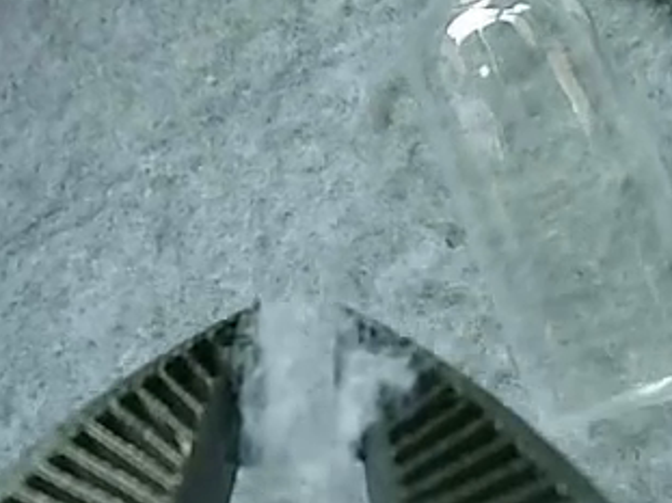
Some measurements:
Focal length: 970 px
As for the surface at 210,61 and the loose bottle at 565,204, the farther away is the surface at 210,61.
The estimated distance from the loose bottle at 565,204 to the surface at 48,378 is 15.0 cm.
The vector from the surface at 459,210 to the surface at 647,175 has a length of 4.1 cm.
